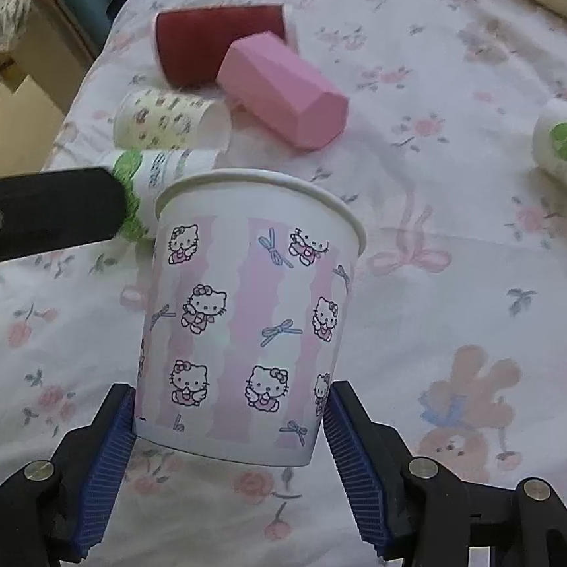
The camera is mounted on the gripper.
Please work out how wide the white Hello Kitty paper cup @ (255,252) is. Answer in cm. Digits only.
5.2
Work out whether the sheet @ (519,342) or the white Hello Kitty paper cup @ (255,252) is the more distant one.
sheet
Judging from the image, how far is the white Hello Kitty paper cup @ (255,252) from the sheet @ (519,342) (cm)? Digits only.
17.3
